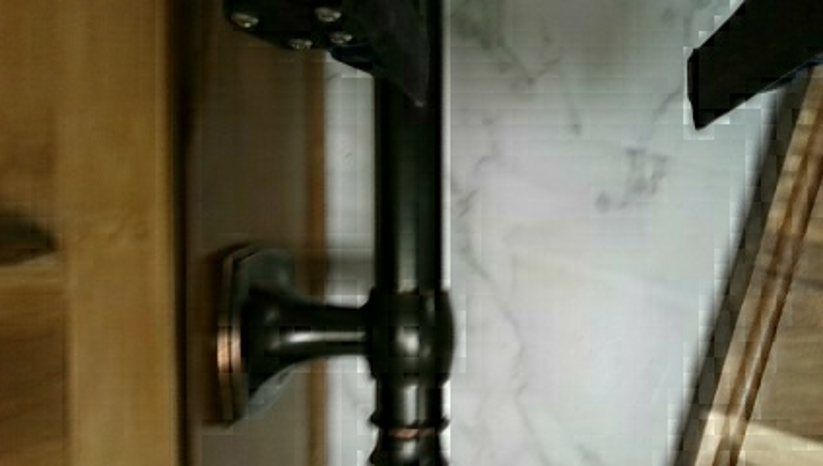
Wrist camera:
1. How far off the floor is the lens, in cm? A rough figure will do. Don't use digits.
twenty-five centimetres
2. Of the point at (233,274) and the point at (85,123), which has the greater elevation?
the point at (85,123)
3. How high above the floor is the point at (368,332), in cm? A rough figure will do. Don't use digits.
eight centimetres
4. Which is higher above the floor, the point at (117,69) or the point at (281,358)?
the point at (117,69)
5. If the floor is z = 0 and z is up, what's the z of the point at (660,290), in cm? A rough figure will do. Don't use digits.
zero centimetres
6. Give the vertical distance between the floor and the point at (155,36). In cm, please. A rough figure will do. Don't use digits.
thirteen centimetres
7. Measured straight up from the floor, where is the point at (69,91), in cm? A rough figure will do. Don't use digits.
thirteen centimetres
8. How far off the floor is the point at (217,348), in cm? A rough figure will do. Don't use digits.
ten centimetres
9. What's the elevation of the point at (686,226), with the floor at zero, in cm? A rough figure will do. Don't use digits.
zero centimetres
